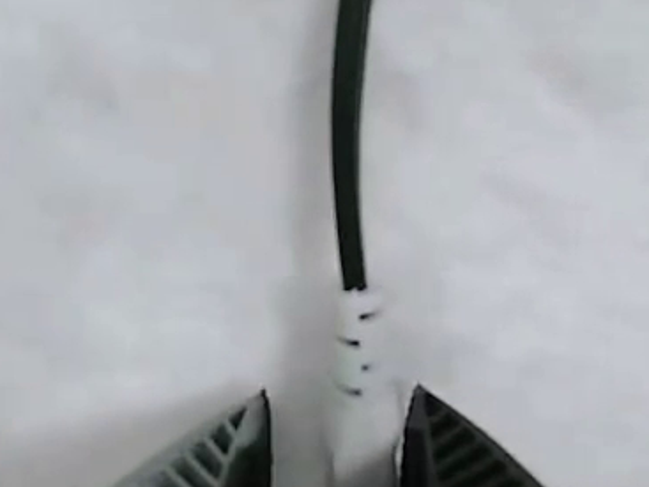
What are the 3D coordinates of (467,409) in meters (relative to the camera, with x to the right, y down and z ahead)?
(0.025, 0.029, 0.140)

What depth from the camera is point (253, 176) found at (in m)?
0.122

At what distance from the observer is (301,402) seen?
13.6 cm

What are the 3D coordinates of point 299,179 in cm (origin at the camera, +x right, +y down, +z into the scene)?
(-0.4, -1.0, 12.3)

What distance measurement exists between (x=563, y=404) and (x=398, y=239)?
4.4cm

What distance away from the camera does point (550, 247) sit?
13.1 cm

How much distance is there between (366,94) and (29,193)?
0.172 ft

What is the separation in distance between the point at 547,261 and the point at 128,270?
0.068 metres

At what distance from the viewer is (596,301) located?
0.135 meters

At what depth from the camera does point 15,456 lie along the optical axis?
0.446 feet

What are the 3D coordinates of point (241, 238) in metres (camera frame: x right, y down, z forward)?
(-0.013, -0.001, 0.126)

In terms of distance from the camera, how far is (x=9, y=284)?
125mm

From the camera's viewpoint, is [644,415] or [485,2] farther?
[644,415]

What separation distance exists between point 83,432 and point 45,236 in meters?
0.036

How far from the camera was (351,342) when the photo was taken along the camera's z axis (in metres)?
0.126

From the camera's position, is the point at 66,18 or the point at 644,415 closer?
the point at 66,18

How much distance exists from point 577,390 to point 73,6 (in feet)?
0.337

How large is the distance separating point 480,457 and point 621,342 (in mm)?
42

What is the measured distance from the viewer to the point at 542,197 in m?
0.127

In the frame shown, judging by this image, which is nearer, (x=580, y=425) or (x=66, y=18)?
(x=66, y=18)

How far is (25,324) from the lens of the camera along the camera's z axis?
5.03 inches
